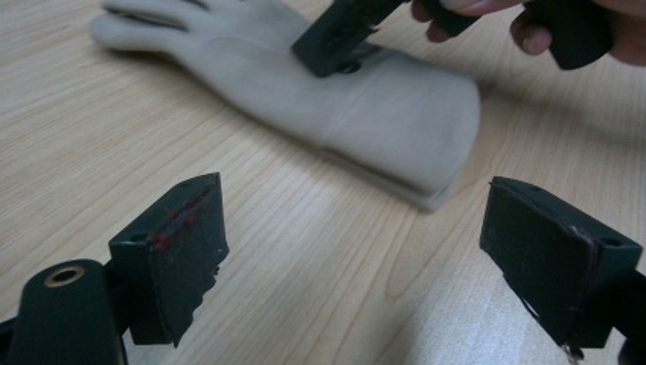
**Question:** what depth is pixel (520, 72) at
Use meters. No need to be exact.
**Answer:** 0.23 m

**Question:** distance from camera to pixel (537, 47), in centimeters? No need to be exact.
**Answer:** 17 cm

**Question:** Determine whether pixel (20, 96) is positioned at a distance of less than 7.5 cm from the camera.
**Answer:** no

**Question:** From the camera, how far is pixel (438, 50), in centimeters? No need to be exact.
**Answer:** 24 cm

